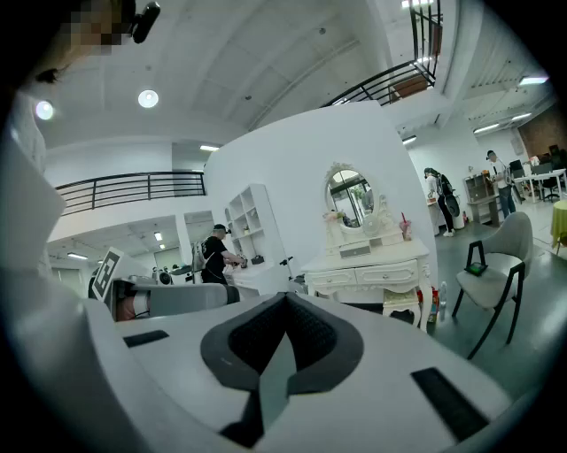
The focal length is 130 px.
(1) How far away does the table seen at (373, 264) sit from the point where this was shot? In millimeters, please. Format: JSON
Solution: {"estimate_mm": 773}
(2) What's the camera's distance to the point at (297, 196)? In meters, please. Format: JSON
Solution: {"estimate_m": 1.60}
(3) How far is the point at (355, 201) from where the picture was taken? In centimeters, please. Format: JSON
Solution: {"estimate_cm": 121}
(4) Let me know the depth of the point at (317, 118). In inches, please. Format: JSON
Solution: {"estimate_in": 49}
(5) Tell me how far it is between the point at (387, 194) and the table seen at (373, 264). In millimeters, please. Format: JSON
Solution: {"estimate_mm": 648}
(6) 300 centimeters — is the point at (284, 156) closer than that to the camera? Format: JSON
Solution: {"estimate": true}
